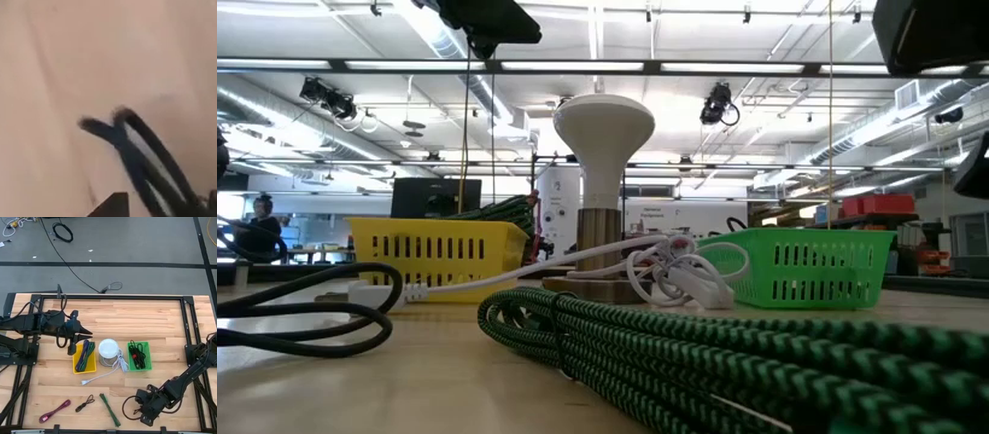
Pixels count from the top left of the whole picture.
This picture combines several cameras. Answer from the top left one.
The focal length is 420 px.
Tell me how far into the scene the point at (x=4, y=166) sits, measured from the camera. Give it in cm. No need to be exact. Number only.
16

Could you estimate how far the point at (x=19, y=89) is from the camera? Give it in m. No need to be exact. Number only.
0.16

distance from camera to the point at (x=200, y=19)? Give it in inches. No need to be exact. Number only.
5

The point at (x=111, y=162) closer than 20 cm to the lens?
yes

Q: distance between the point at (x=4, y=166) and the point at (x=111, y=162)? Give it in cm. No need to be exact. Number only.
5

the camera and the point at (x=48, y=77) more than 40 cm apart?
no

